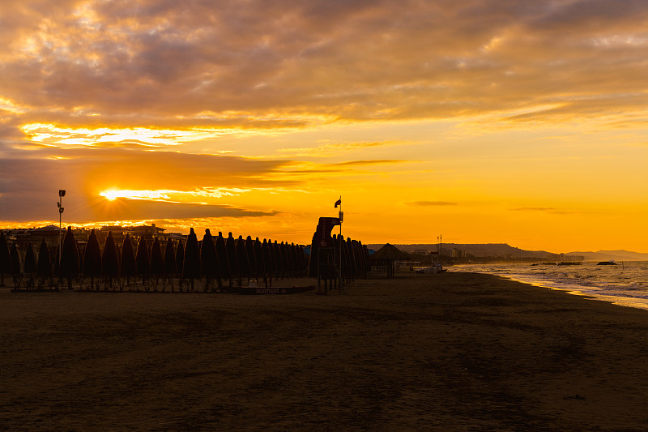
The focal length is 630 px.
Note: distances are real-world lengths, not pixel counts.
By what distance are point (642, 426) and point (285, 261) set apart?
5319 cm

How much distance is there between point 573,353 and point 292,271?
55.0m

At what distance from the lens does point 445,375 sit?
11.4 metres

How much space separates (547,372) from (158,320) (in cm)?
1240

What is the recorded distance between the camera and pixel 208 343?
15188mm

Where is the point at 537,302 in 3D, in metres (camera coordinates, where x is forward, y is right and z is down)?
(32.22, 10.86, 4.41)

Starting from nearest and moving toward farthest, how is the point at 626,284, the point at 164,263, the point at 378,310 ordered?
the point at 378,310 < the point at 164,263 < the point at 626,284

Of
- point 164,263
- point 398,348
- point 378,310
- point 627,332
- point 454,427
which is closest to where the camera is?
point 454,427

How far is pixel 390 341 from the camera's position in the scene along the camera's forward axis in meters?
15.8

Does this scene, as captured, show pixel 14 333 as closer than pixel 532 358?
No

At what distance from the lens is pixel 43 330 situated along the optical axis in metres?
17.0

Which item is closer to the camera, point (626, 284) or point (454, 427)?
point (454, 427)

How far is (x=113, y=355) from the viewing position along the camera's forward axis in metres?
13.2

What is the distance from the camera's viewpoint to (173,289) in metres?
40.5

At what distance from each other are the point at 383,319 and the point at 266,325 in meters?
4.48

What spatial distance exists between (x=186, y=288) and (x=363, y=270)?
117 ft

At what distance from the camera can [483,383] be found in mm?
10773

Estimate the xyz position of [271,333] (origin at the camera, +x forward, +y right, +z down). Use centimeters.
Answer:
(1725, -142, 320)

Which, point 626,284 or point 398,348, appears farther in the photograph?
point 626,284

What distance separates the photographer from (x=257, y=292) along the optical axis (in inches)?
1404

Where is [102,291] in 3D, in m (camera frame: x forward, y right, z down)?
(38.19, -13.36, 4.54)

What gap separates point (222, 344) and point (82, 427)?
7.36 metres

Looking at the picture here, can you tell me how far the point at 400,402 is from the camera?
9258 mm
